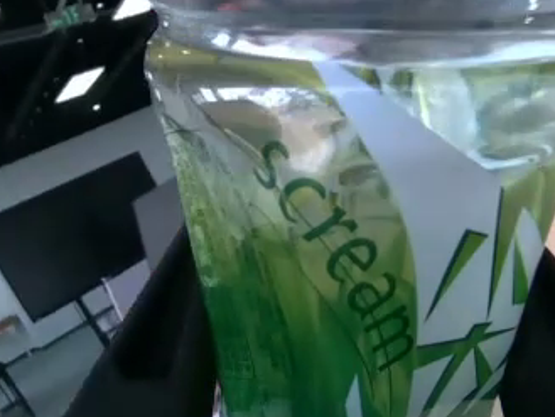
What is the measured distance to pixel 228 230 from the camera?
7.9 centimetres

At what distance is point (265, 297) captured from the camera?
7.9cm

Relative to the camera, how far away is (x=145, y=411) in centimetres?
7.6

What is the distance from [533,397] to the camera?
0.270 feet

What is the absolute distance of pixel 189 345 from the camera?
86mm

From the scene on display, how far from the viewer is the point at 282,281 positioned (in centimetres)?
7.7

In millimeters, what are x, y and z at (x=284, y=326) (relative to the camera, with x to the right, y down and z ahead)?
(1, 17, 80)

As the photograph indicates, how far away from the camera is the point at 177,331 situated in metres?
0.09

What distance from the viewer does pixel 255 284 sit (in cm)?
7.9

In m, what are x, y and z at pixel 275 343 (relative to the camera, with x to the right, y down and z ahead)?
(0.000, 0.020, 0.082)

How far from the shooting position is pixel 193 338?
0.09 m
